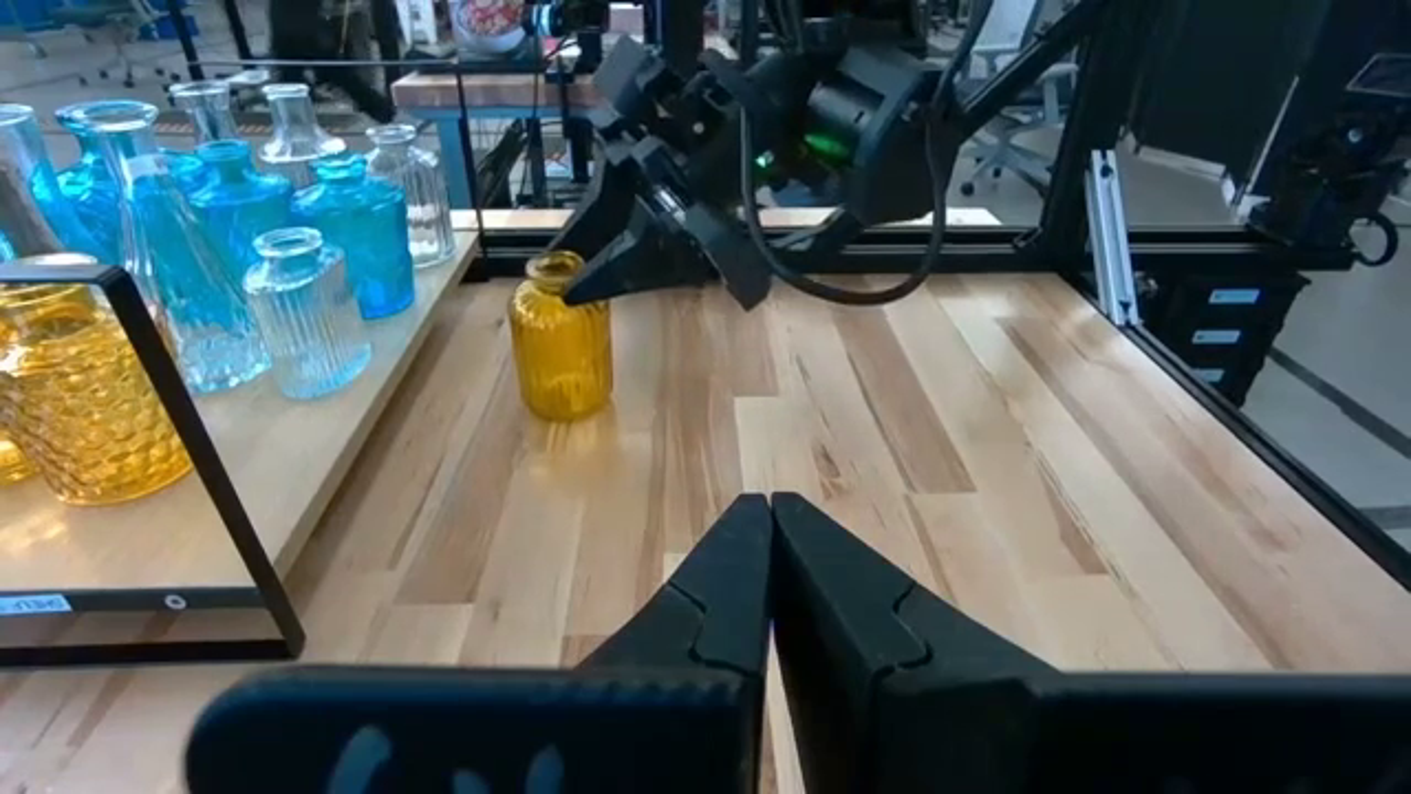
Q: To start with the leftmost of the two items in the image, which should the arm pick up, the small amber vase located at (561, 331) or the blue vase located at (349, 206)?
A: The blue vase
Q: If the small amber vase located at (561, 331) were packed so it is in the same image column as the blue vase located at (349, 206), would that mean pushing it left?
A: Yes
